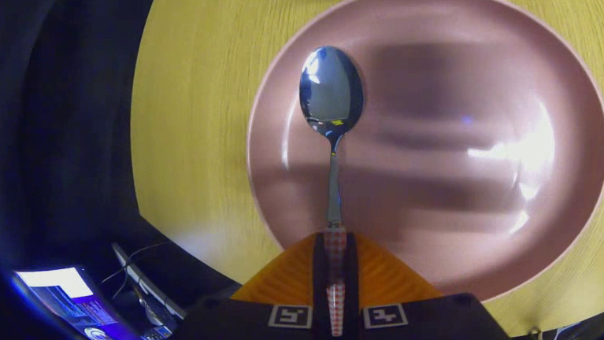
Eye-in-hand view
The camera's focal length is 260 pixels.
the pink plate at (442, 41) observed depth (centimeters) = 11.2
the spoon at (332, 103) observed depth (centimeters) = 14.8
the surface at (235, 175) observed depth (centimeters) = 23.7
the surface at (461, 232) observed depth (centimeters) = 13.2
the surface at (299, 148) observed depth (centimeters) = 17.3
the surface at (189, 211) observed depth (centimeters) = 30.1
